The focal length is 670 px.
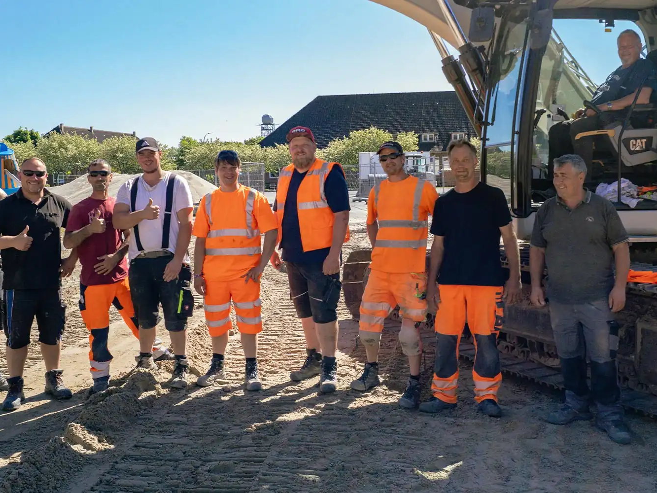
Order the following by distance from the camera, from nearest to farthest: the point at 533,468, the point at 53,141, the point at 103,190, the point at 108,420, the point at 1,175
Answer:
the point at 533,468
the point at 108,420
the point at 103,190
the point at 1,175
the point at 53,141

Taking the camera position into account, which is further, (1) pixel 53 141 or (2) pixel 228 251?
(1) pixel 53 141

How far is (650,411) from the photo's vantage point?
4.06m

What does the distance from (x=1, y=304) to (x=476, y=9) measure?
4162 millimetres

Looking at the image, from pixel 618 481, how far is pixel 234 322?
5.38 m

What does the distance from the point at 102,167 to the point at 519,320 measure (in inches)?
136

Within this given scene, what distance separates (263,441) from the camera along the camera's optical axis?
4.09 m

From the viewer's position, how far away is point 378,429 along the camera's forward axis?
4.23 meters

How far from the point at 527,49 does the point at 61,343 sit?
5145 millimetres

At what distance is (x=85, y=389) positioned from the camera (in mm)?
5459

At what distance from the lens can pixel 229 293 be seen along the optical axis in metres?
5.13

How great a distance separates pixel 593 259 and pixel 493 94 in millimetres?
1759

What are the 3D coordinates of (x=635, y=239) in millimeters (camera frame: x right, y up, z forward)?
(2139, 50, 4551)

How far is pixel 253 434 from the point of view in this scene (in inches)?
166

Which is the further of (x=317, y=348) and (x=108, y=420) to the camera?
(x=317, y=348)

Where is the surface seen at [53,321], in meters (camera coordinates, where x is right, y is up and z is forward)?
(-2.06, -0.56, 5.23)

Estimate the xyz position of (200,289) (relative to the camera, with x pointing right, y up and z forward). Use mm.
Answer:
(-950, -318, 5099)

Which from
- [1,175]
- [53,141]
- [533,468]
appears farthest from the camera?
[53,141]

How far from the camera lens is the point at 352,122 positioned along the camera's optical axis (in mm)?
50692

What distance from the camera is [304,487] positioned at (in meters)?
3.44

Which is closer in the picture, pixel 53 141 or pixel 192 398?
pixel 192 398

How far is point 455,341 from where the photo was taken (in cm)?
453

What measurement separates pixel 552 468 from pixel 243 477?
167 centimetres
